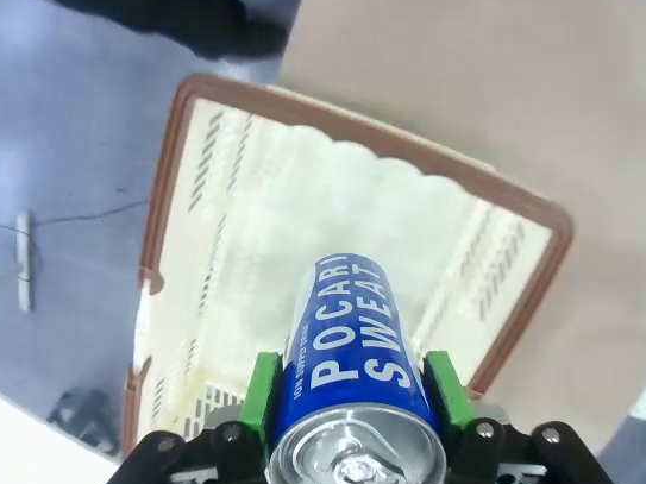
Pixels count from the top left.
the spot at (556, 482) z distance from camera:
80 mm
depth reading for the spot at (157, 423):
408 mm
3D dist the spot at (176, 401) to the cream Shopping basket at pixel (164, 242):
272 mm
